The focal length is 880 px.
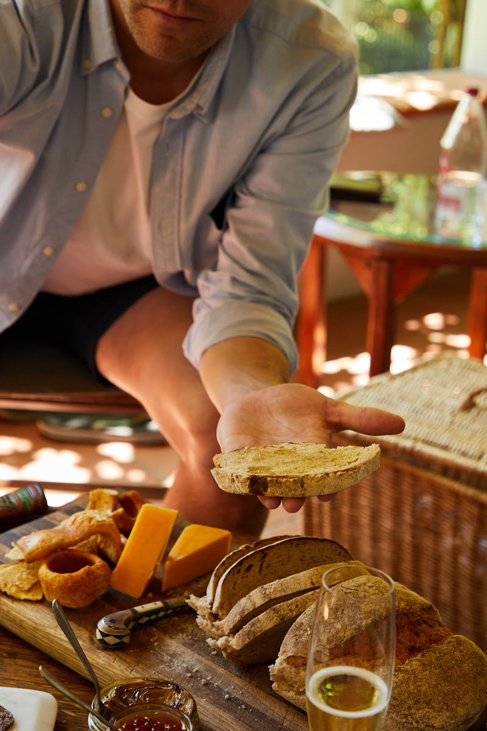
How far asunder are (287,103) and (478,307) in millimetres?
1134

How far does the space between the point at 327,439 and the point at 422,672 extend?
1.16 feet

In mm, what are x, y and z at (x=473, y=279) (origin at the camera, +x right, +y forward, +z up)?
(642, 2459, 239)

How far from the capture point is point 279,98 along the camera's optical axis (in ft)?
5.16

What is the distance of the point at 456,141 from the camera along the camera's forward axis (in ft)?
8.66

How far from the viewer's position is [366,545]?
1.97 m

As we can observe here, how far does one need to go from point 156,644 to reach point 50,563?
20 cm

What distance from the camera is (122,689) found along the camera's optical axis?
937 millimetres

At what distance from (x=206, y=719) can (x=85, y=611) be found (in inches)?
9.8

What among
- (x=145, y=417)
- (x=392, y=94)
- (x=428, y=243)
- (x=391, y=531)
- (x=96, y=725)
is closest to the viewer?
(x=96, y=725)

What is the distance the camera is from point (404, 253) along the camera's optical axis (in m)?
2.29

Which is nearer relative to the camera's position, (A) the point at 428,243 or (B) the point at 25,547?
(B) the point at 25,547

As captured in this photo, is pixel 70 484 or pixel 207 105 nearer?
pixel 207 105

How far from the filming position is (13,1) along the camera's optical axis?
4.85ft

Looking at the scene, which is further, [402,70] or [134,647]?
[402,70]

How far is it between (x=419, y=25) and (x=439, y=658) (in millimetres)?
4352

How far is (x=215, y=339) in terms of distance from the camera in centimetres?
153

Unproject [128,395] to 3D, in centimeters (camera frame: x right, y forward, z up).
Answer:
(-23, 177, -6)

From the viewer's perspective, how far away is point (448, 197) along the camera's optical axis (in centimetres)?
256

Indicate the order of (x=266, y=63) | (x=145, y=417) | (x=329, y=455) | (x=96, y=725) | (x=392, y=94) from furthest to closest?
(x=392, y=94), (x=145, y=417), (x=266, y=63), (x=329, y=455), (x=96, y=725)

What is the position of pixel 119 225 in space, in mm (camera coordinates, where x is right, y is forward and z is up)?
(-242, 1717, 273)

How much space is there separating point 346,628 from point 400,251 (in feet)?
5.40

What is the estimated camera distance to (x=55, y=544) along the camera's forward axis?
1164mm
